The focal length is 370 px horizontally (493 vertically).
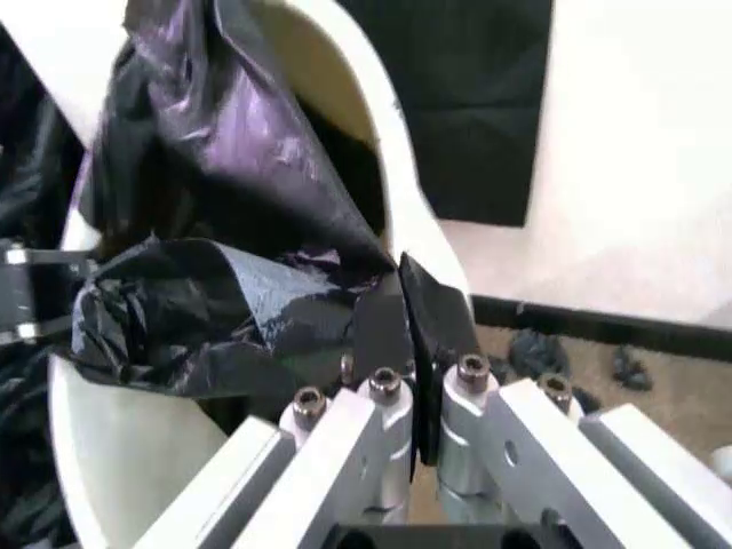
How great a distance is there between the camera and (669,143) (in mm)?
371

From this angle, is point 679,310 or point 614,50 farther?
point 679,310

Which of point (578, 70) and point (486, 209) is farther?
point (486, 209)

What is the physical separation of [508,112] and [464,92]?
47 mm

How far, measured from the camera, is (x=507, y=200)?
1.432 ft

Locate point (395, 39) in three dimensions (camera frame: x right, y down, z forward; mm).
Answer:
(35, -181, 372)

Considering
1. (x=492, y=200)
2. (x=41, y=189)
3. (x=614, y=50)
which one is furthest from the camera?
(x=41, y=189)

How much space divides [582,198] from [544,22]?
177 mm

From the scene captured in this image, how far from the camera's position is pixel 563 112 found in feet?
1.27

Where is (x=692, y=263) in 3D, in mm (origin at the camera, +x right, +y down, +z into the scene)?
(399, -15, 439)

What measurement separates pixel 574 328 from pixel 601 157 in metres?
0.24

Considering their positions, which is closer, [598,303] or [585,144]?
[585,144]

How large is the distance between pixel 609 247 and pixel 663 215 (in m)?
0.06

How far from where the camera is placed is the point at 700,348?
50.8cm

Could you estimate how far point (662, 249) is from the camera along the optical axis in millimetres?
441

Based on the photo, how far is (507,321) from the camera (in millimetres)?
603

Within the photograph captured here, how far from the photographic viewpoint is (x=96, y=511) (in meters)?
0.20

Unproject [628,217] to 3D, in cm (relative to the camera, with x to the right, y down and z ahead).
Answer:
(31.5, -5.4, 43.1)

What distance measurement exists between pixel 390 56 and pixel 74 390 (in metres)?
0.34

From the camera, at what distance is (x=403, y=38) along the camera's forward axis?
0.37 meters

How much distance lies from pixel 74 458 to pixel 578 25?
45.7 centimetres

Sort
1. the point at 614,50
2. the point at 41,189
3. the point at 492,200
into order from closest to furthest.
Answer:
the point at 614,50 < the point at 492,200 < the point at 41,189

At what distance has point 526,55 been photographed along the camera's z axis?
34.4 centimetres
